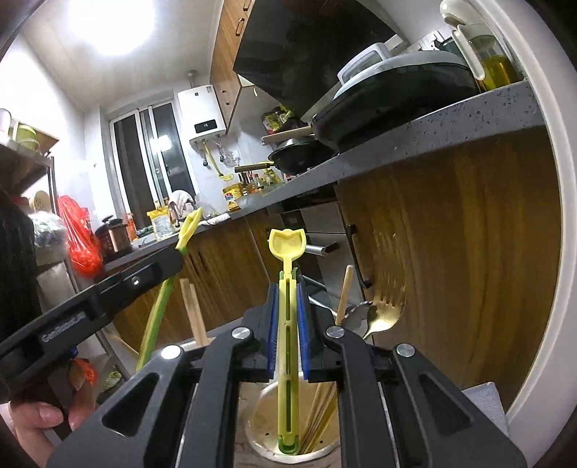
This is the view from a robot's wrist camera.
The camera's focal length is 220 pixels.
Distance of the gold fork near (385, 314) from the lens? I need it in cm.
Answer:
About 11.8 cm from the camera.
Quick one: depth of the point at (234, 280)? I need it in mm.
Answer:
Depth: 1454 mm.
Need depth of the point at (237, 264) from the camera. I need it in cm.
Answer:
I'd say 145.8 cm.
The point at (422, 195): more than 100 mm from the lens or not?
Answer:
yes
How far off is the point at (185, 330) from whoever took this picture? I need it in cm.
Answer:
About 133.1 cm from the camera.
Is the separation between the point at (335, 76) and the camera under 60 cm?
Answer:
no
